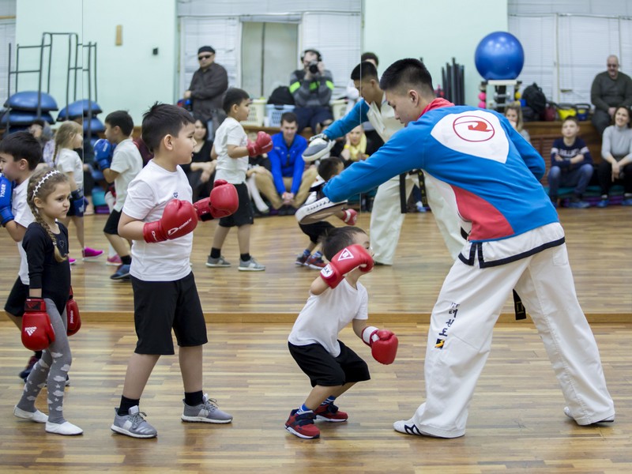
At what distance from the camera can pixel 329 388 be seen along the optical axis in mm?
3246

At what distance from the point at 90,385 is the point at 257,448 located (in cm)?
109

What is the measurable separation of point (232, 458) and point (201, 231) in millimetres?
4532

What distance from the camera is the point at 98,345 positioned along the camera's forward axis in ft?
14.9

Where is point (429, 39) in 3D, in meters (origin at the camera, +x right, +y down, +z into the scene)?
(1.34, -2.35, 10.19)

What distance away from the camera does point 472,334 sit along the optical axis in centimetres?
313

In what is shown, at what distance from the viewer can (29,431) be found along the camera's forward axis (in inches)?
131

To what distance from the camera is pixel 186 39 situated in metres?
7.36

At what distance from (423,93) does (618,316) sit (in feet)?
7.69

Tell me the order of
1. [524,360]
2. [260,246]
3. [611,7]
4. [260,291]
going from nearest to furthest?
1. [524,360]
2. [260,291]
3. [260,246]
4. [611,7]

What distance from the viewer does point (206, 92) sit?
760cm

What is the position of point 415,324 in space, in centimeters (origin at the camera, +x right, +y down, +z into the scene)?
(58, 51, 500)

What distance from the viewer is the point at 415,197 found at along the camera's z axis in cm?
976

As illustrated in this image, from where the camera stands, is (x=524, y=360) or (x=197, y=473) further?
(x=524, y=360)

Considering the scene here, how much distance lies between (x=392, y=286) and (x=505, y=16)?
620cm

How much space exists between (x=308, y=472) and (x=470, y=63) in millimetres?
8414

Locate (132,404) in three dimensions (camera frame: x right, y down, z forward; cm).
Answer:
(-69, 63, 325)

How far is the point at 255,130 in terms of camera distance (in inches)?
344

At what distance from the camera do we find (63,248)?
3426mm

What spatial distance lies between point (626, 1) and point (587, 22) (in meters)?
1.17

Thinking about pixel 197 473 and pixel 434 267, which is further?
pixel 434 267

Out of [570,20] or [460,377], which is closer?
[460,377]

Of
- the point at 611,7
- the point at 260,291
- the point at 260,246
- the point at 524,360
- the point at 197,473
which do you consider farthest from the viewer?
the point at 611,7
